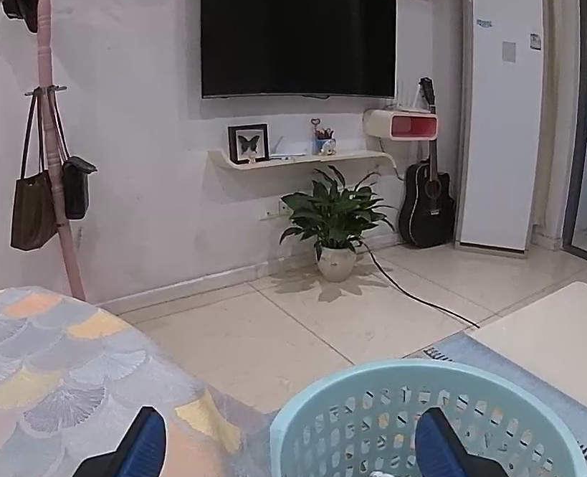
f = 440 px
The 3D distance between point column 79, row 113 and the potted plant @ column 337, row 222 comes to 1.2 meters.
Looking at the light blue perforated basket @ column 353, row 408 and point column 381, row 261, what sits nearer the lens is the light blue perforated basket @ column 353, row 408.
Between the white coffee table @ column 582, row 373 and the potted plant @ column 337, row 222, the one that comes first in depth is the white coffee table.
